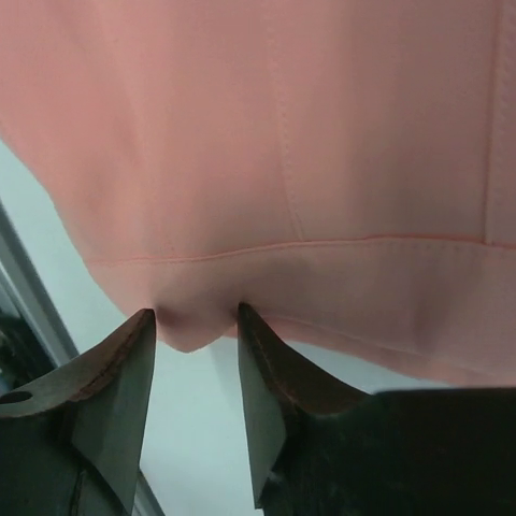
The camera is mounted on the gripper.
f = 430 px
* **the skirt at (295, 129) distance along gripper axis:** 1.4 cm.
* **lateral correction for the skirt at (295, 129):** Right.
